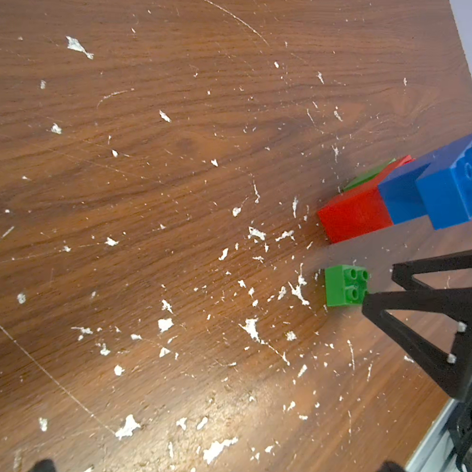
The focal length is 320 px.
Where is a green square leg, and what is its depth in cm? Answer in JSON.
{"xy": [344, 277], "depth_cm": 27.4}
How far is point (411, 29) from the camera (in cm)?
44.3
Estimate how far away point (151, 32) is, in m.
0.226
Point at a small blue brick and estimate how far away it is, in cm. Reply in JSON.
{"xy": [456, 182], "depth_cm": 18.3}
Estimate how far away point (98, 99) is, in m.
0.199
